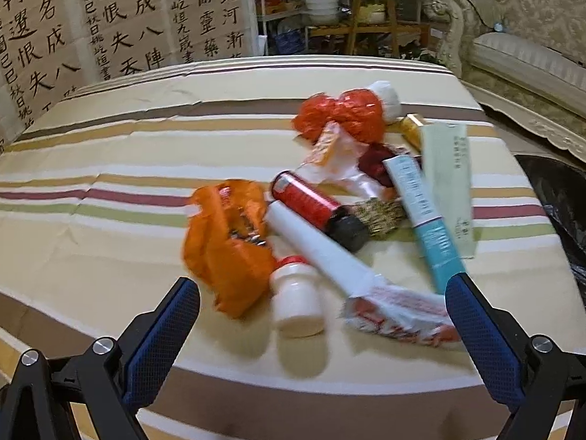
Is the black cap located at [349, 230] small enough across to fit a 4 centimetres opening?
yes
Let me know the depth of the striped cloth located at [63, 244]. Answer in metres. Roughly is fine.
0.18 metres
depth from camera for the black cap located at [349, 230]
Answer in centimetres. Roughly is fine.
17 centimetres
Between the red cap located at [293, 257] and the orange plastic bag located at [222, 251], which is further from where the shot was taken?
the red cap
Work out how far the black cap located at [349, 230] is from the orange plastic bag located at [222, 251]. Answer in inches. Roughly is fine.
3 inches
